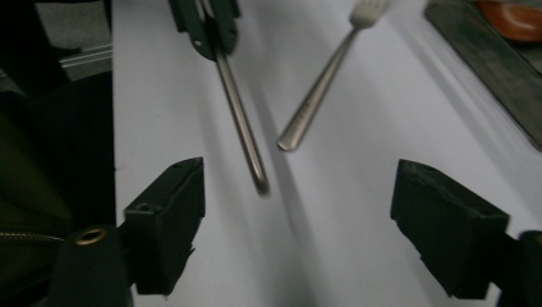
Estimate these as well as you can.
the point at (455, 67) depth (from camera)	20.6 cm
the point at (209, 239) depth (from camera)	15.7 cm
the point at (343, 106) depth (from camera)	19.4 cm
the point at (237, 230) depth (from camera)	15.8 cm
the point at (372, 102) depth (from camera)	19.4 cm
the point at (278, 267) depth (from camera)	14.8 cm
